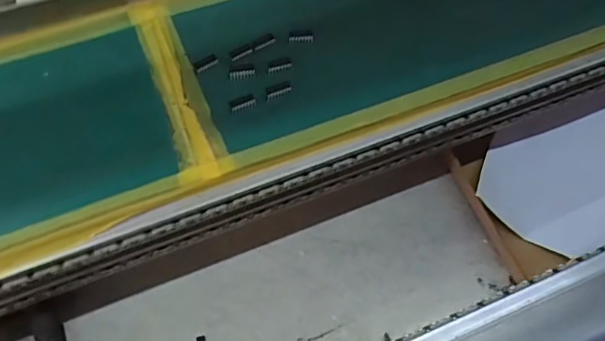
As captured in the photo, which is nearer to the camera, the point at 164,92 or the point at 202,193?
the point at 202,193

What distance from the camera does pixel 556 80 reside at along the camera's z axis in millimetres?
404

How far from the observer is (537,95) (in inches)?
16.01

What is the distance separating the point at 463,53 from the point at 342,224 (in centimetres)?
18.2

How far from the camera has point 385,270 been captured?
43.8cm

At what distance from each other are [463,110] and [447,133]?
0.074ft

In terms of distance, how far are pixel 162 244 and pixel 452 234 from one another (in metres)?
0.249

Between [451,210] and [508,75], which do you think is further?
[451,210]

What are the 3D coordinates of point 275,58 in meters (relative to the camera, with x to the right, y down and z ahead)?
(-0.021, -0.087, 0.396)

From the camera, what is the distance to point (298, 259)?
1.436ft

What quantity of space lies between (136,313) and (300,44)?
0.254 metres

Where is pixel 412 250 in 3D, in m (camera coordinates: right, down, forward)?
(0.096, 0.070, 0.447)

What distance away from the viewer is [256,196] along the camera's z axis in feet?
1.158

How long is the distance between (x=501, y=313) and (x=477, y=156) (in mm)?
186

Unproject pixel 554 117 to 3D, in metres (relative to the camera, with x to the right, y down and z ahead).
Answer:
(0.229, -0.048, 0.463)

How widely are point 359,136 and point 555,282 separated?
157mm

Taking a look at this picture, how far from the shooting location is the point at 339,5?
1.463ft

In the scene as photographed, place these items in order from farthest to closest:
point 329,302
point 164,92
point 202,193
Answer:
point 329,302 → point 164,92 → point 202,193

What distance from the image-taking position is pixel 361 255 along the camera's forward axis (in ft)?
1.454

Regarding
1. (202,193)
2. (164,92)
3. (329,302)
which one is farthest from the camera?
(329,302)

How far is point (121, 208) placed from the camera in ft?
1.075

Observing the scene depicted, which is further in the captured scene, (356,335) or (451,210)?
(451,210)

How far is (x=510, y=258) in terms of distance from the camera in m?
0.438
